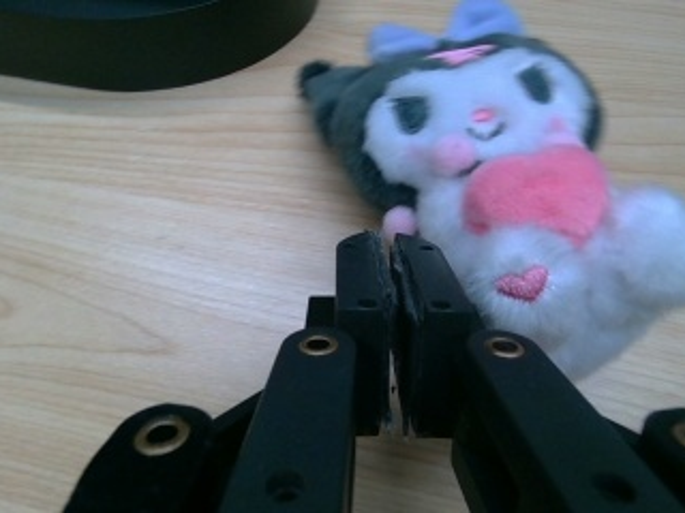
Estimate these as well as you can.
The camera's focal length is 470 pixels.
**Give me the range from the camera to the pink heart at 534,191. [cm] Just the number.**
9.3

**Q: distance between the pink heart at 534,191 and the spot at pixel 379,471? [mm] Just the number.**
72

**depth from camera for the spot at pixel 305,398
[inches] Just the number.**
2.4

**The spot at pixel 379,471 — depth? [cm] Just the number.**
10.9

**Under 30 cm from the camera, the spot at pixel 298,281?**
yes

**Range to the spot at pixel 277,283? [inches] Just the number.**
5.4

